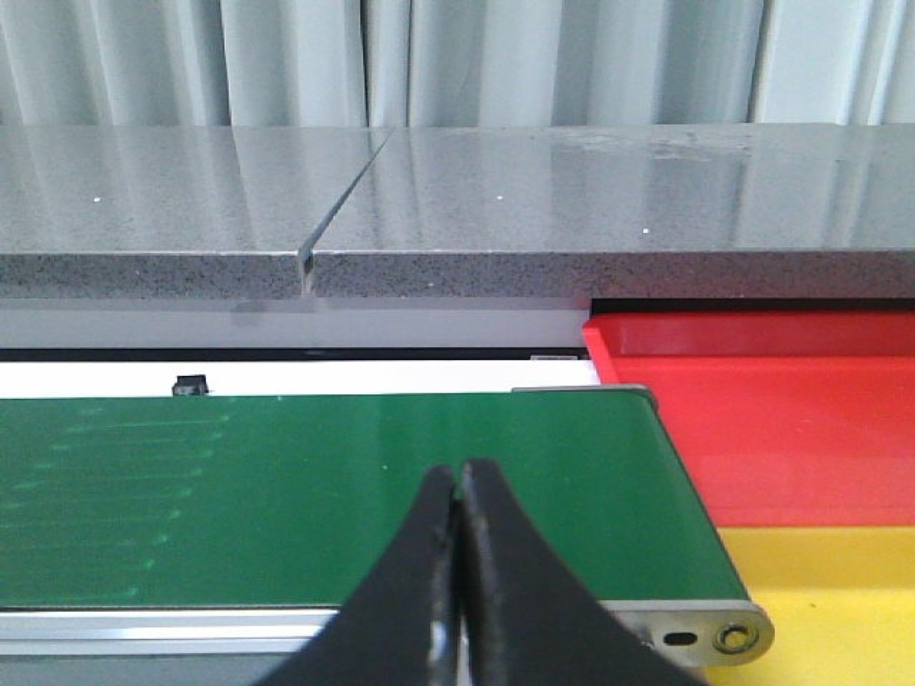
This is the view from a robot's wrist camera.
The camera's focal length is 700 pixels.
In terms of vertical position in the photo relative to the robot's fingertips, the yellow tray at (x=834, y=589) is further down.
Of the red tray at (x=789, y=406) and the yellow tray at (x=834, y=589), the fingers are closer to the yellow tray.
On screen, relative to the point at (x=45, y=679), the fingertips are higher.
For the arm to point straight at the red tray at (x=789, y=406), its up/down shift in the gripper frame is 0.152 m down.
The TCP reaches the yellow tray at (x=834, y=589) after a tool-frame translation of 0.174 m right, 0.158 m down and 0.164 m forward.
